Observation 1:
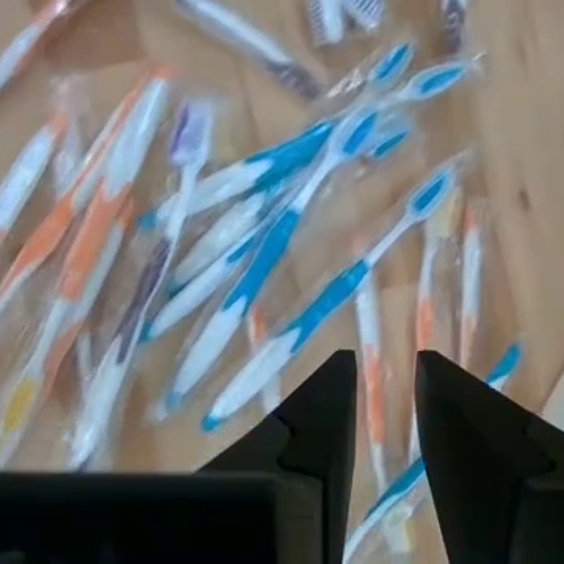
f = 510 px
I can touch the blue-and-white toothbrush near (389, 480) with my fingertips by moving 1.9cm to the right, 15.5cm down and 14.1cm forward.
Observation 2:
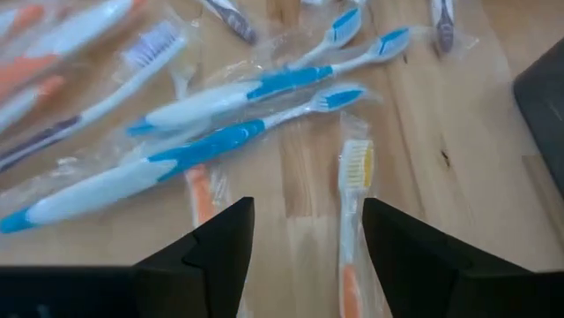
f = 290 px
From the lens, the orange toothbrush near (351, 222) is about 15.2cm away.
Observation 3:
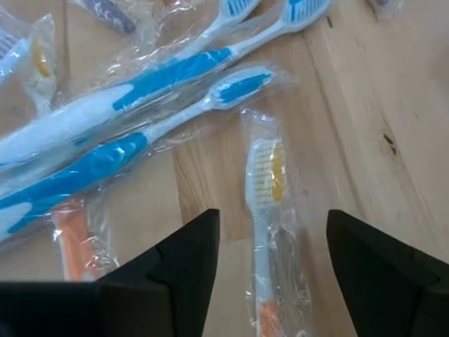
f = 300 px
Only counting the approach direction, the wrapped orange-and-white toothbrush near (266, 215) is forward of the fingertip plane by 2.0cm.
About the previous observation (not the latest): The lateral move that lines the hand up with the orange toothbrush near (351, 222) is 2.7cm to the right.
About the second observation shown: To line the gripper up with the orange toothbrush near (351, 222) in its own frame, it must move 2.9cm down.
